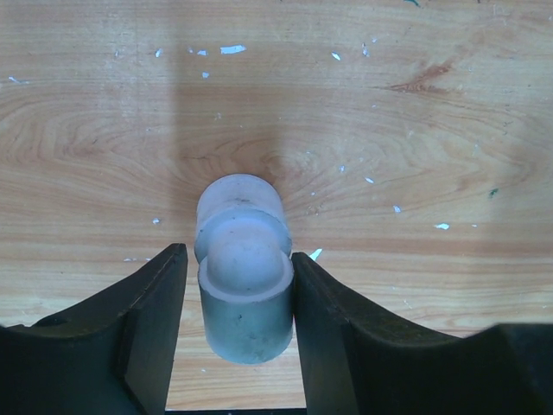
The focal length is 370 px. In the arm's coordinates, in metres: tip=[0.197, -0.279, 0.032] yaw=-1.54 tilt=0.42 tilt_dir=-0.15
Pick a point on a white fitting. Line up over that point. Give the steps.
White fitting: pixel (244, 238)
Where the gripper would land: (237, 257)
Error right in the picture ≈ 0.001 m
Error up in the picture ≈ 0.023 m
Picture right, in the arm's axes = (cos(yaw), sin(yaw)) = (cos(-1.54), sin(-1.54)) = (0.031, -1.000)
Picture up, in the arm's axes = (-sin(yaw), cos(yaw)) = (1.000, 0.031)
Move = error right * picture right + error up * picture up = 0.001 * (0.031, -1.000) + 0.023 * (1.000, 0.031) = (0.023, 0.000) m
New position = tip + move = (0.197, -0.279) + (0.023, 0.000) = (0.220, -0.279) m
Distance to move = sqrt(0.023^2 + 0.000^2) = 0.023 m
Already lined up (within 0.02 m)? 0.023 >= 0.02, so no
